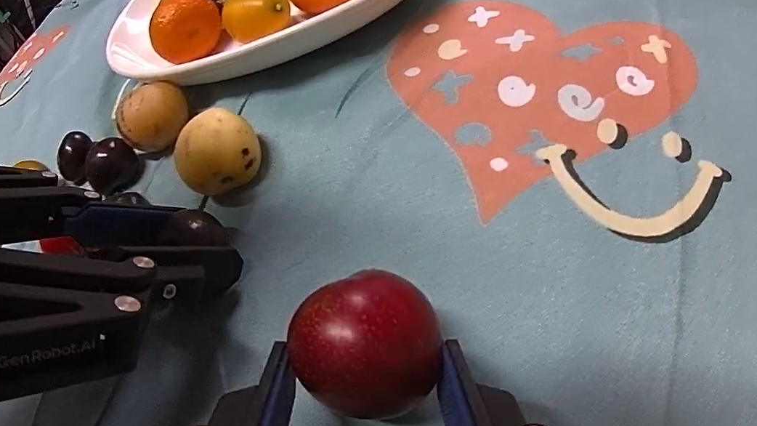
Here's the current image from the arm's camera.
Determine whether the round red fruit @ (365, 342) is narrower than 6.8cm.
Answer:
yes
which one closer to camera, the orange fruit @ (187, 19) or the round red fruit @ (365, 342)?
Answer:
round red fruit
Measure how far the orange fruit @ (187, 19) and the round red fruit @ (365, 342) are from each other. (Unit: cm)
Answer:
22.0
